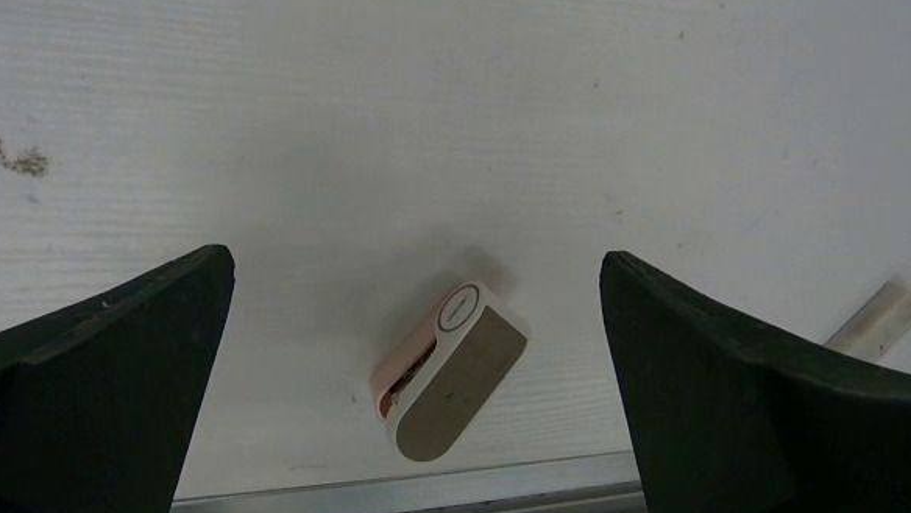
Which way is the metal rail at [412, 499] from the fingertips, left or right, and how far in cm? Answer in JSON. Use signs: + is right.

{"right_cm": -0.5}

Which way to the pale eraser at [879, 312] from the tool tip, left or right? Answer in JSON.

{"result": "right"}

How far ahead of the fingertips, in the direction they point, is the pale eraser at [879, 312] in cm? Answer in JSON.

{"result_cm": 6.0}

